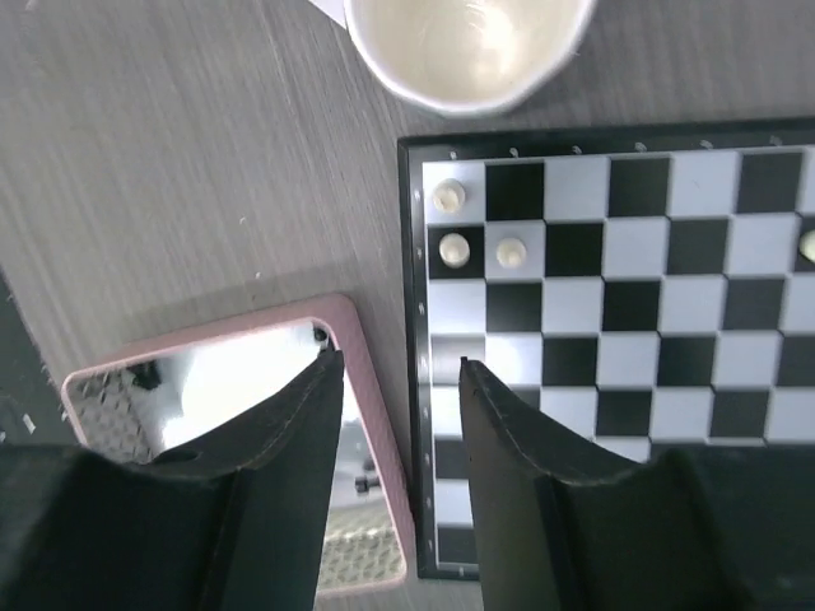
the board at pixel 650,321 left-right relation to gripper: right
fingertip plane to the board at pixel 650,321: 8.6 centimeters
